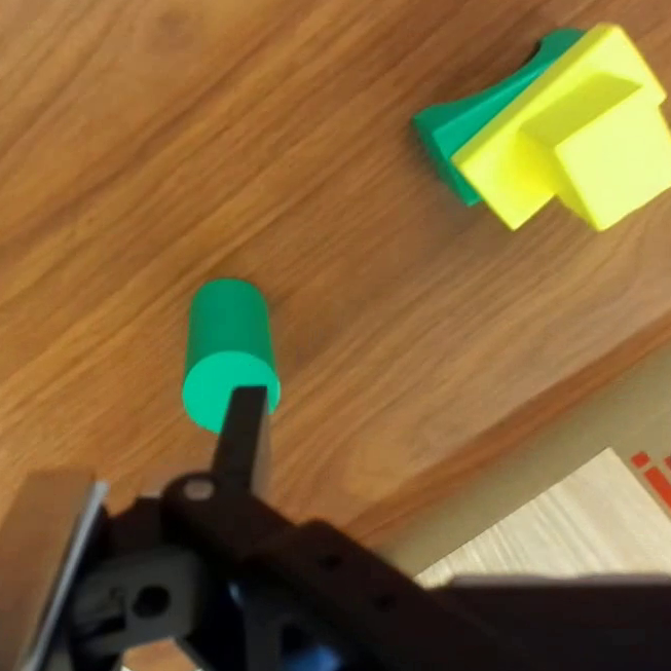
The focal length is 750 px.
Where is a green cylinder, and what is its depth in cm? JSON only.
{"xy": [228, 326], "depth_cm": 24.2}
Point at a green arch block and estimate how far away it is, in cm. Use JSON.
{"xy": [457, 124], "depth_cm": 23.8}
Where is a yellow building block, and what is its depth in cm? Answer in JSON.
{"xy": [622, 164], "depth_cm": 20.5}
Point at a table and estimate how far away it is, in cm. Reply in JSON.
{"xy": [1, 191], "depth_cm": 25.4}
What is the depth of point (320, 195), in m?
0.270
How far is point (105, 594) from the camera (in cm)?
10.9
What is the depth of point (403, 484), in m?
0.329
